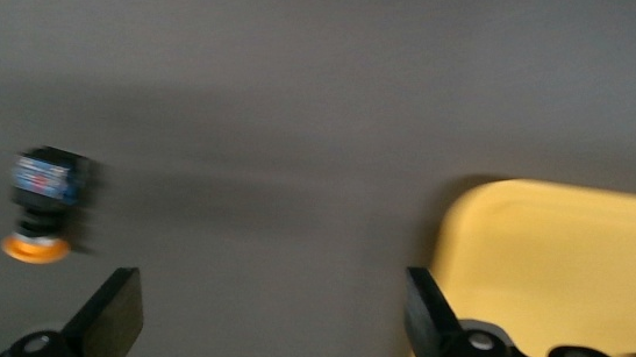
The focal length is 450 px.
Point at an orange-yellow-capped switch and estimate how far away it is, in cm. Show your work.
Location: (44, 204)
Opposite edges: (29, 262), (56, 149)
Size in pixels = sqrt((56 - 29)^2 + (262 - 149)^2) = 116 px
Actual size ≈ 8.4 cm
Distance = focal length * actual size / size in pixels = 450 * 8.4 / 116 = 32.6 cm
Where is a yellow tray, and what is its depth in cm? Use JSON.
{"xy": [558, 251], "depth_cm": 31.5}
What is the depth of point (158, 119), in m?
0.324
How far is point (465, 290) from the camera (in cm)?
32.6
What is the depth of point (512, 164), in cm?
30.7
